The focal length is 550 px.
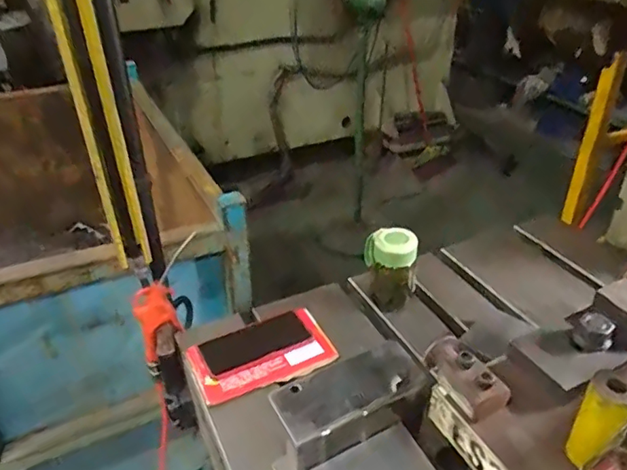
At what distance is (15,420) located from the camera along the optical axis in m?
1.168

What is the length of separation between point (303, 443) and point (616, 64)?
38.58 inches

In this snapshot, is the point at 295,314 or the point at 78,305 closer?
the point at 295,314

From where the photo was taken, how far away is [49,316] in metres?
1.070

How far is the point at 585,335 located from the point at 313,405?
12.38 inches

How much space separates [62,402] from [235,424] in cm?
58.4

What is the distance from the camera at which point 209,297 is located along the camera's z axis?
1167 mm

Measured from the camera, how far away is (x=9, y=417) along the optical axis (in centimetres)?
115.4

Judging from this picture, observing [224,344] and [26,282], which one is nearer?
[224,344]

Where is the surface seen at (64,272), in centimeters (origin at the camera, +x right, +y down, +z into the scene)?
(-45.8, 6.8, 100.4)

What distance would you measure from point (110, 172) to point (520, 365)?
1.963ft

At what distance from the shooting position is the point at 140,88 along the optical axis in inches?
66.03

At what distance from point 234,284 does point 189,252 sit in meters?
0.125

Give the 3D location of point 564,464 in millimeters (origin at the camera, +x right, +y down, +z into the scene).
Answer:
(236, 216, 513)

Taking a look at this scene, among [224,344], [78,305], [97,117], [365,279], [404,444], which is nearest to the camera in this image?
[404,444]

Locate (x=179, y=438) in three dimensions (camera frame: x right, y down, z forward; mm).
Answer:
(-354, 537, 1441)

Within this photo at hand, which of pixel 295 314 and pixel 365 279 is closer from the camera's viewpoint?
pixel 295 314

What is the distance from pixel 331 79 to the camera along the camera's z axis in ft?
9.274

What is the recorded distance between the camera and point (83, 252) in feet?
3.331

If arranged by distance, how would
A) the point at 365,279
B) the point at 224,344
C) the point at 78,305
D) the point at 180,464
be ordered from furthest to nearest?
the point at 180,464, the point at 78,305, the point at 365,279, the point at 224,344

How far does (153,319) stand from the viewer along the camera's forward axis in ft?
2.786

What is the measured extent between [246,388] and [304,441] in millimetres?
229

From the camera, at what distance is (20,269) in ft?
3.165
